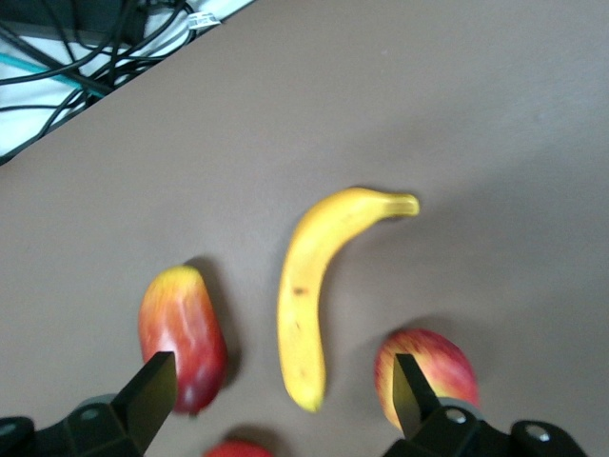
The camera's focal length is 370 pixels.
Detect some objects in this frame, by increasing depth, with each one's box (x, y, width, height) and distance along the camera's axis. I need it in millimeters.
- red fruit: [375, 328, 105, 101], 243 mm
- yellow banana: [277, 188, 142, 224], 271 mm
- red fruit: [139, 266, 88, 148], 282 mm

